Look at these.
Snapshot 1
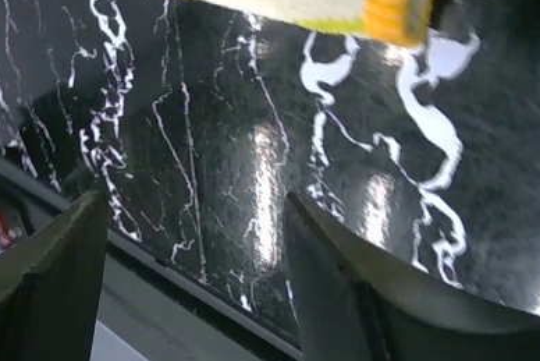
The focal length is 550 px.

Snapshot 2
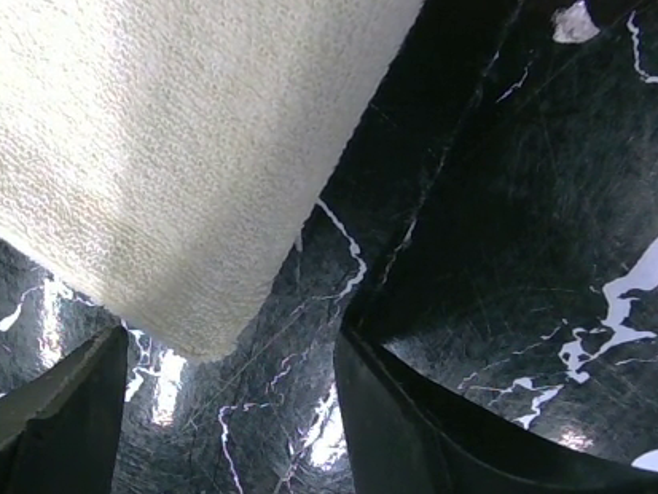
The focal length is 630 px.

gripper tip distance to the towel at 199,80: 2.5 inches.
